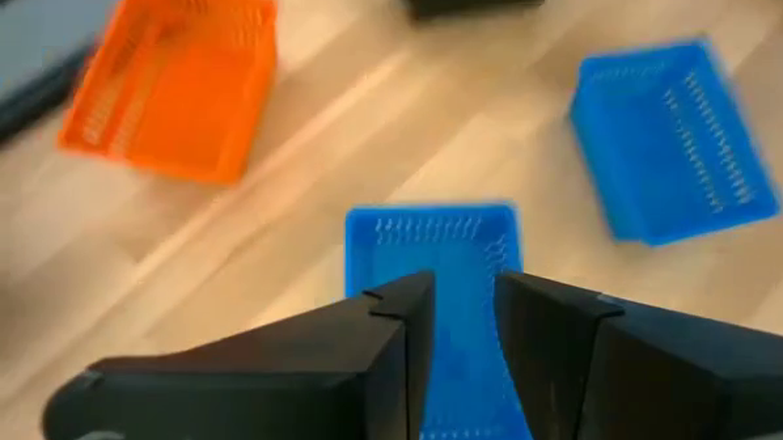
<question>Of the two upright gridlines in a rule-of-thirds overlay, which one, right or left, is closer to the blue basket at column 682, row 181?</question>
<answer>right</answer>
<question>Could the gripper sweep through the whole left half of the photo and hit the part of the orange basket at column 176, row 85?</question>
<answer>yes</answer>
